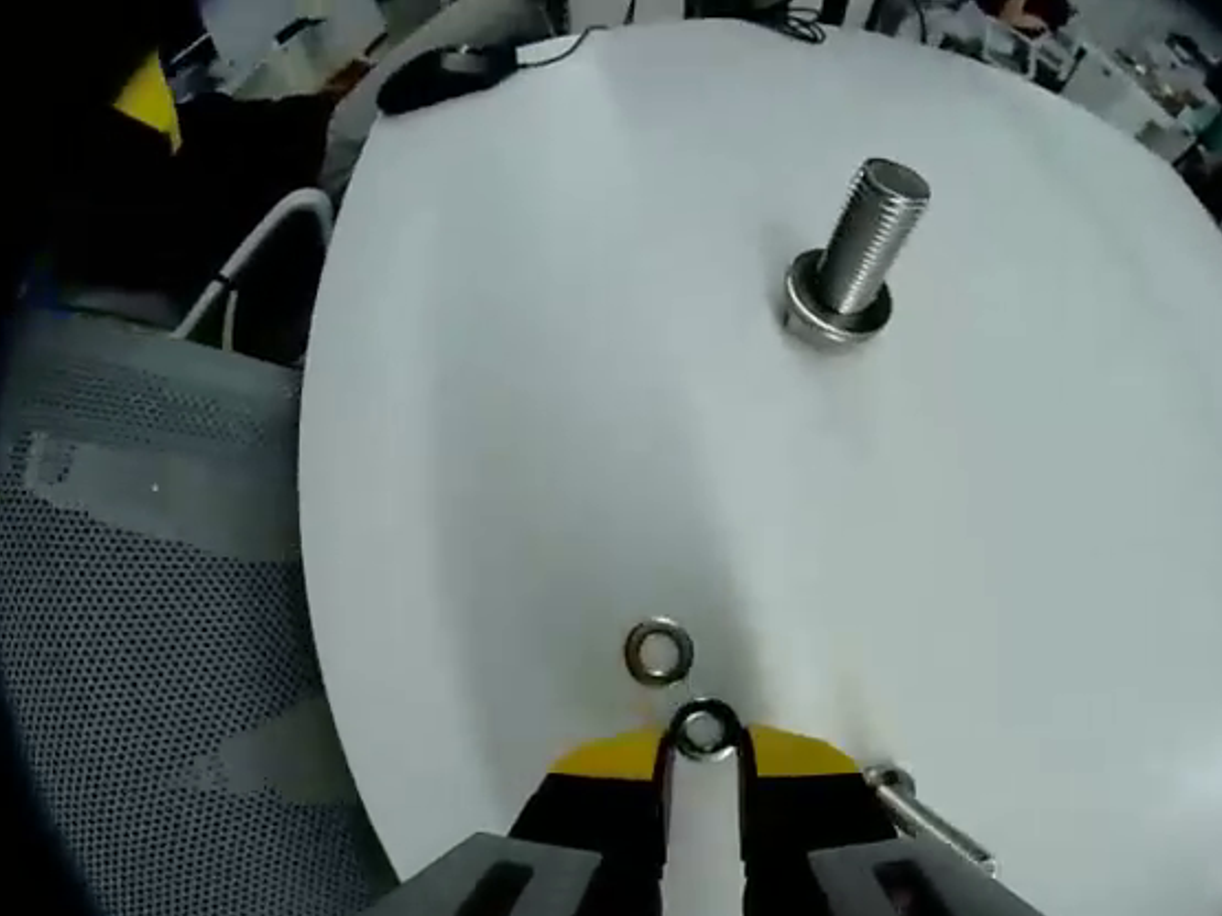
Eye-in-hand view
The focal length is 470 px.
is the small metal washer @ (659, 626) narrow enough for a gripper opening of 0.03 m?
yes
In image coordinates, must the bolt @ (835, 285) move up or down to reach the small metal washer?
down
